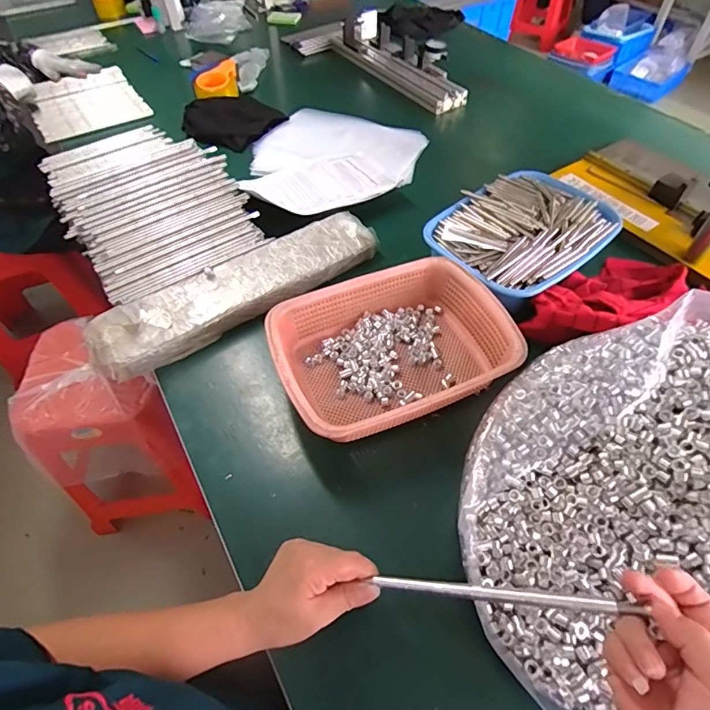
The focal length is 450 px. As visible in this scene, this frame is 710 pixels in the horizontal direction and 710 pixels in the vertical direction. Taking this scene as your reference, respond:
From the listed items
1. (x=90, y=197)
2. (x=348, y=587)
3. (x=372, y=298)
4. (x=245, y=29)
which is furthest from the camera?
(x=245, y=29)

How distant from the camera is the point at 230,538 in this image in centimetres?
49.1

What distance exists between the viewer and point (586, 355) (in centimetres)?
50.5

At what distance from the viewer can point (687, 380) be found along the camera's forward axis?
0.45m

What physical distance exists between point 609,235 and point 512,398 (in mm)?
342

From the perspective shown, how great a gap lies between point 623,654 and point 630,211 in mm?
708

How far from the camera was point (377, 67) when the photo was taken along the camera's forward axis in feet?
3.85

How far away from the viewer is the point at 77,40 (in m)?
1.30

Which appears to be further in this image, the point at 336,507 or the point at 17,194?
the point at 17,194

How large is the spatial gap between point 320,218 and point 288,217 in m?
0.05

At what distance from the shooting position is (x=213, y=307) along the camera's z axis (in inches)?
25.24

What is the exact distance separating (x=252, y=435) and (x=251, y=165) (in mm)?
614

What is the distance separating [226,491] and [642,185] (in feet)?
2.86

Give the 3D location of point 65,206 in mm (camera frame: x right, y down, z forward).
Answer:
(-450, -231, 696)

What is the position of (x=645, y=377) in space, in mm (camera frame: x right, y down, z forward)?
(295, 23, 455)

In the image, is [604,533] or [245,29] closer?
[604,533]

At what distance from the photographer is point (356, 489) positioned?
20.68 inches

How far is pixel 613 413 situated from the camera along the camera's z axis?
1.469ft

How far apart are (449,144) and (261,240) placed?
22.47 inches

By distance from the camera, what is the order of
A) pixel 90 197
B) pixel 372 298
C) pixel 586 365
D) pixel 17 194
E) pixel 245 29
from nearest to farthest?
1. pixel 586 365
2. pixel 372 298
3. pixel 90 197
4. pixel 17 194
5. pixel 245 29

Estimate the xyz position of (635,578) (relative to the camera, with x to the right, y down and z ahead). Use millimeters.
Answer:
(201, 160, 320)

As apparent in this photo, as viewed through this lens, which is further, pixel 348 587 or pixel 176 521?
pixel 176 521

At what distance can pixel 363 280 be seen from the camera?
0.62m
